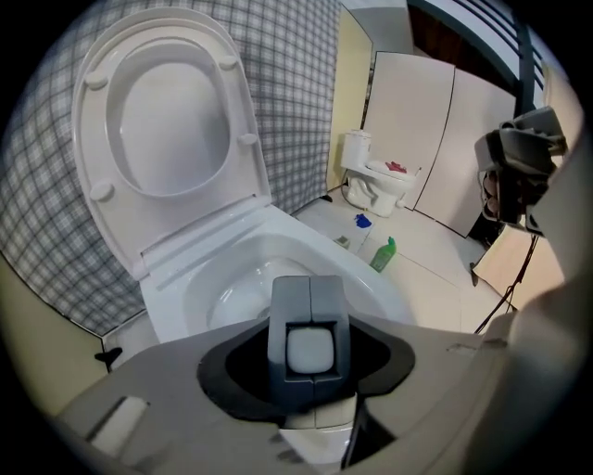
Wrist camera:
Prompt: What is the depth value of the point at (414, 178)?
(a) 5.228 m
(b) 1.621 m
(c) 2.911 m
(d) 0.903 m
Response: d

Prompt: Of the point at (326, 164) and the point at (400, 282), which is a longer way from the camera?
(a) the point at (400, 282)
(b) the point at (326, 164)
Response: b

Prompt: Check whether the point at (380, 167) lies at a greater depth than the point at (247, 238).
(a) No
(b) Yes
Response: b

